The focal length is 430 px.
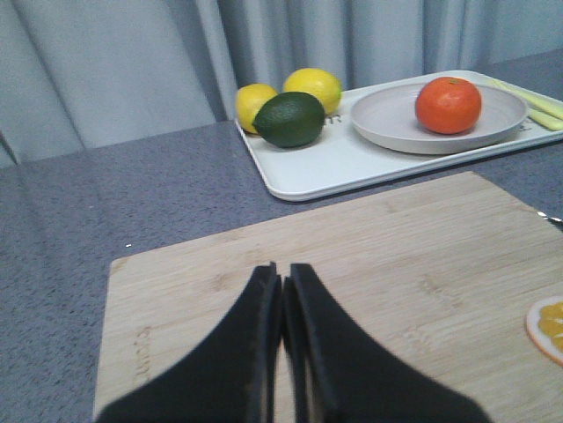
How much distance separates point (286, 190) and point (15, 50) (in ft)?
1.250

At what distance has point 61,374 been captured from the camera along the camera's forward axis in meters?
0.277

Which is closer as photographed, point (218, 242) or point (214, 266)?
point (214, 266)

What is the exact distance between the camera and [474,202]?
0.363 m

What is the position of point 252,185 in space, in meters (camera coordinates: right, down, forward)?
(-0.032, -0.007, 0.467)

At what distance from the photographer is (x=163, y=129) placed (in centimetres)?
63.6

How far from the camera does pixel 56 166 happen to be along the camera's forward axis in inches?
22.65

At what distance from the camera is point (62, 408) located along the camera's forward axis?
0.254m

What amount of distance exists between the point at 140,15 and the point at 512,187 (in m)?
0.475

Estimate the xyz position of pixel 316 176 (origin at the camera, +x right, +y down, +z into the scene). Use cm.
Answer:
(3.6, -1.6, 46.1)

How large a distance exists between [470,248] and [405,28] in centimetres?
47.0

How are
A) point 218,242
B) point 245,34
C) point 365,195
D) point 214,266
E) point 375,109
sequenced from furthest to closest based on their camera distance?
point 245,34
point 375,109
point 365,195
point 218,242
point 214,266

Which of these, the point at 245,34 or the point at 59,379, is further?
the point at 245,34

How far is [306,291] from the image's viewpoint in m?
0.103

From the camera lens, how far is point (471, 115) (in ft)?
1.563

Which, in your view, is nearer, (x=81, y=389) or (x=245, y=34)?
(x=81, y=389)

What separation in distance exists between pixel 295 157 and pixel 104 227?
22.1cm

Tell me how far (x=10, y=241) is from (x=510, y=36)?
812mm

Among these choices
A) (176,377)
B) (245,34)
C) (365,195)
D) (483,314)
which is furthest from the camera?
(245,34)

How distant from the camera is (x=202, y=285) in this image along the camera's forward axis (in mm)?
310

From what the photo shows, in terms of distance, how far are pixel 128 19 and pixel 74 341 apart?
0.413 metres

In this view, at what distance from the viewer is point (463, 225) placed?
0.338 m

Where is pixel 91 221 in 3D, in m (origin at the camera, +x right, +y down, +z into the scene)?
(-0.193, 0.030, 0.441)
